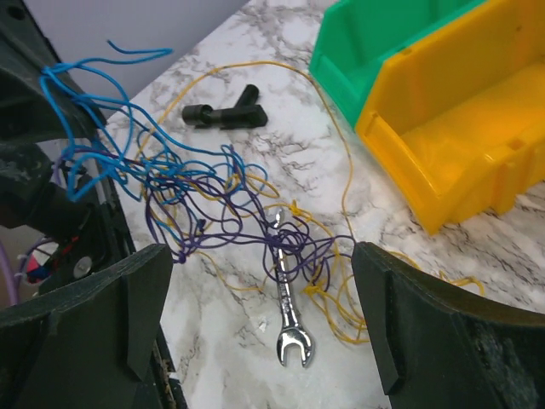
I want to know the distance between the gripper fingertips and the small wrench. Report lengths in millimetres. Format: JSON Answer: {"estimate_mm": 134}
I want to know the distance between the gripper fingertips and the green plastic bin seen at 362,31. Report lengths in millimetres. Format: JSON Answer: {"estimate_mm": 301}
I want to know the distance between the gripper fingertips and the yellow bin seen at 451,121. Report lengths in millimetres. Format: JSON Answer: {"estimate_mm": 236}
